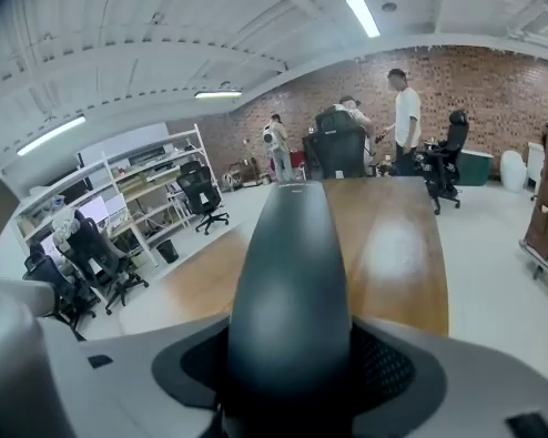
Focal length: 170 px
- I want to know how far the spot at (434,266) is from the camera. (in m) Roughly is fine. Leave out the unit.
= 0.19
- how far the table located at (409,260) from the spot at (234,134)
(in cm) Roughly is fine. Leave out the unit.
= 564
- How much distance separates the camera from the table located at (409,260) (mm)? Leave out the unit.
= 223
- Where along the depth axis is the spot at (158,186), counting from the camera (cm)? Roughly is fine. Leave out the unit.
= 274
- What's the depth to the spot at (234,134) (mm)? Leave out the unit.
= 4950
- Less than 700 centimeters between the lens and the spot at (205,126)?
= yes
